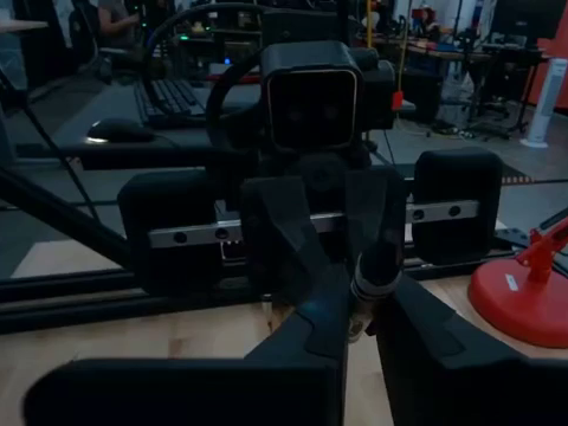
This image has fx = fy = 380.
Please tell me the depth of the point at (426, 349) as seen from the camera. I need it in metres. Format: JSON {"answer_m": 0.06}
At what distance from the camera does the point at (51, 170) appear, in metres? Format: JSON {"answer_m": 2.85}
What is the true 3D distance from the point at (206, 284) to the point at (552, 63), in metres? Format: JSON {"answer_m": 4.53}
